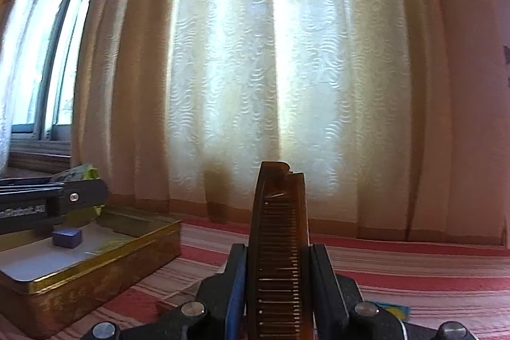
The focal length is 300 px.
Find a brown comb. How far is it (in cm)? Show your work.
Pixel: (280, 268)
Endpoints: (247, 267), (308, 265)
Apparent size = √((308 - 247)² + (267 - 265)²) = 61 px
True size ≈ 2.3 cm
Depth = focal length · true size / apparent size = 300 · 2.3 / 61 = 11.3 cm
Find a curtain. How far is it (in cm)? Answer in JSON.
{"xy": [297, 61], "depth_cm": 57.2}
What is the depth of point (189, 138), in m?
0.593
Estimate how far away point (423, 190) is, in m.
0.537
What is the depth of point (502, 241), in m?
0.522
